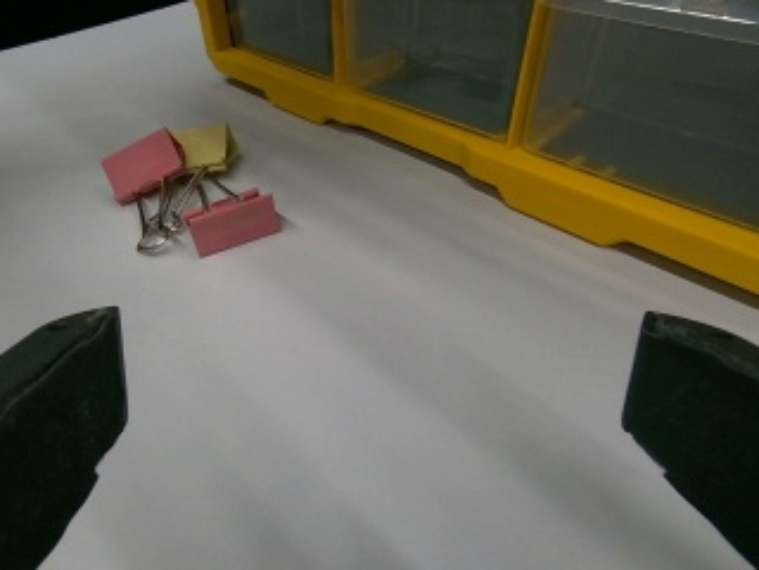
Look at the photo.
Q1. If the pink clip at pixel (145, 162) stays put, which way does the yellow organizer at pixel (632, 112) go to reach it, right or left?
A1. left

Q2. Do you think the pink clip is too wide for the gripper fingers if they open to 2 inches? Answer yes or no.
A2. no

